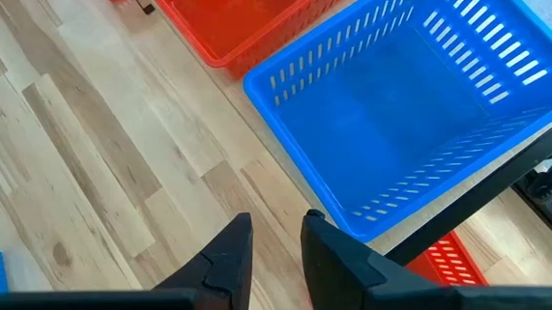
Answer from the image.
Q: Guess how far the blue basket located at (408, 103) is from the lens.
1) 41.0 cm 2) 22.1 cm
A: 2
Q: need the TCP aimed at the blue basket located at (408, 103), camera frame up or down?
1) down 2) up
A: 2
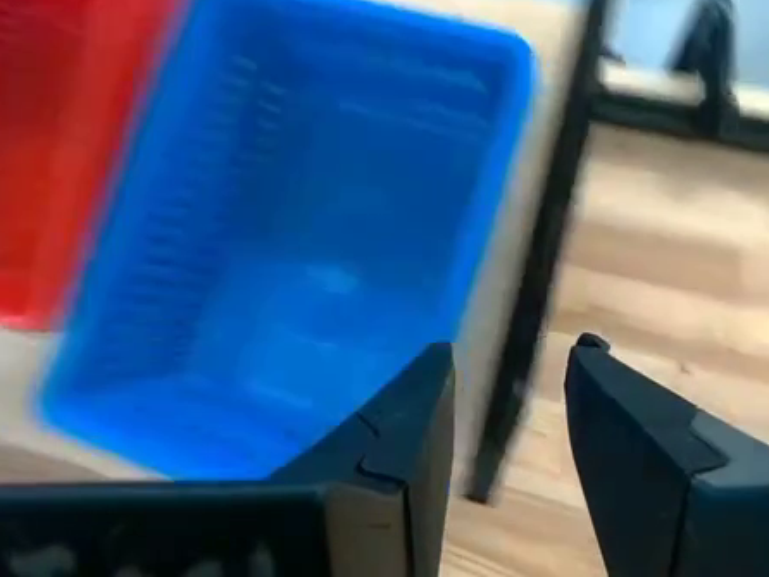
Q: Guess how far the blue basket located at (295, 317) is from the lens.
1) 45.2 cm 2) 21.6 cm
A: 2
